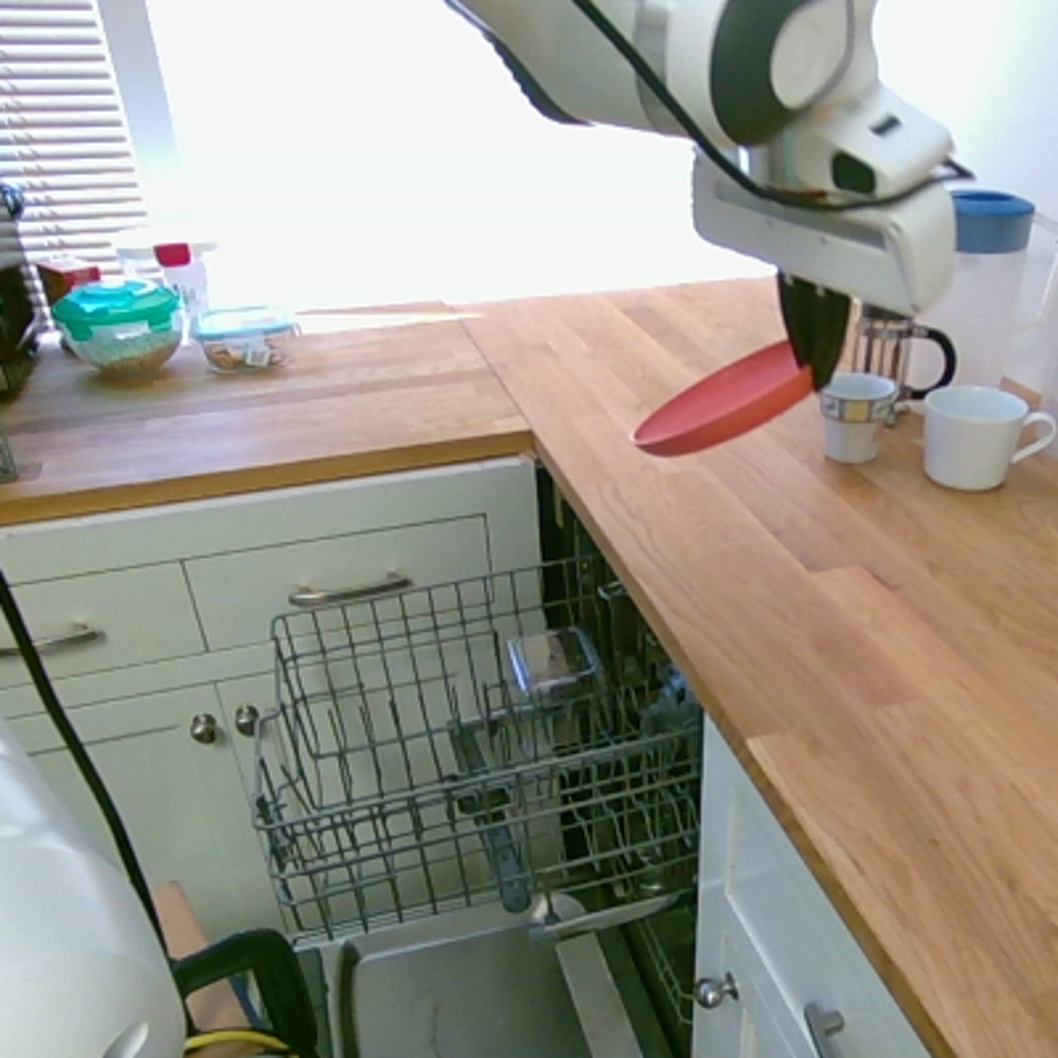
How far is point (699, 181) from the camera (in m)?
0.72
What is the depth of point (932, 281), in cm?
64.5
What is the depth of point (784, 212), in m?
0.68
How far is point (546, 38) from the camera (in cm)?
54.5
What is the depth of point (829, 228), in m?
0.66
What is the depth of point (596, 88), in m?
0.55
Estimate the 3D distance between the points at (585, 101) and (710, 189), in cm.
16.8
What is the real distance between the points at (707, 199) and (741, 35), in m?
0.23
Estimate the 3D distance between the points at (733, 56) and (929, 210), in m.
0.17
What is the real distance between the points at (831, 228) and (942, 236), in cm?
7.1
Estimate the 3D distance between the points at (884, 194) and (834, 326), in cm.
14.4
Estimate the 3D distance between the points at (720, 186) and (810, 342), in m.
0.12
